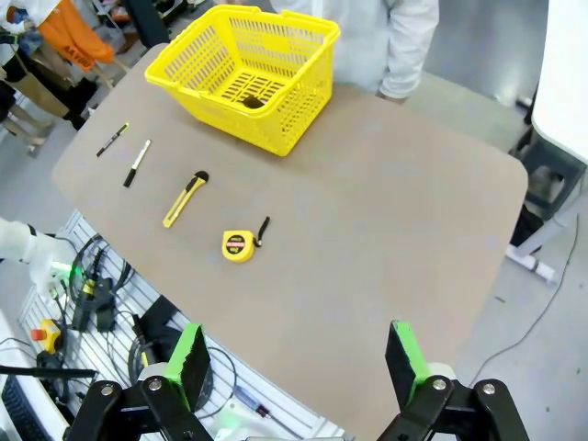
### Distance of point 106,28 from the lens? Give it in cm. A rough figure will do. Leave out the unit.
271

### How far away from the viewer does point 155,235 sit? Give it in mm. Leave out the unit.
680

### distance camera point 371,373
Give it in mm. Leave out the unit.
496

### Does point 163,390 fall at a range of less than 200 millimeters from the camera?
yes

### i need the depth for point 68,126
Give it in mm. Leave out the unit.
2473

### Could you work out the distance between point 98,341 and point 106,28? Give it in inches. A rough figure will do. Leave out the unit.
136

